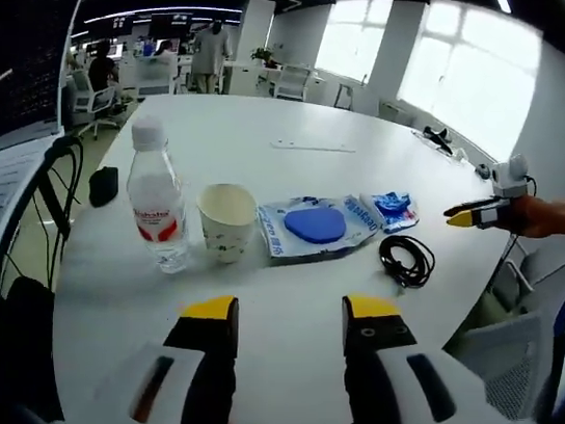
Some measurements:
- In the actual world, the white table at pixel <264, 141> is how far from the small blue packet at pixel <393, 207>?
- They're about 37 centimeters apart.
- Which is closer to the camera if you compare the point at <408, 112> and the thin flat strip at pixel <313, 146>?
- It's the thin flat strip at pixel <313, 146>.
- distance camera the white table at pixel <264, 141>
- I'd estimate 58 centimeters.
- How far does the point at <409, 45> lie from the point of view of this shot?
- Estimated at 199 centimeters.
